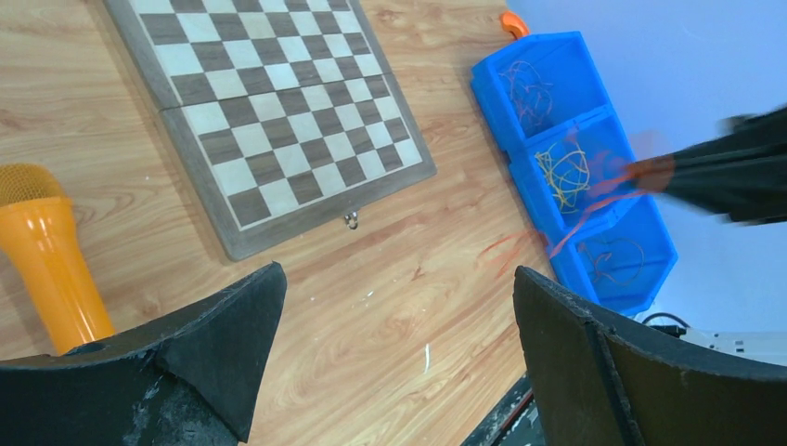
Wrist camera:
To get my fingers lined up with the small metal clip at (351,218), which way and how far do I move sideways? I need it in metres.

left 0.056

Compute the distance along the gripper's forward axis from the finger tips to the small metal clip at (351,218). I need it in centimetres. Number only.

21.5

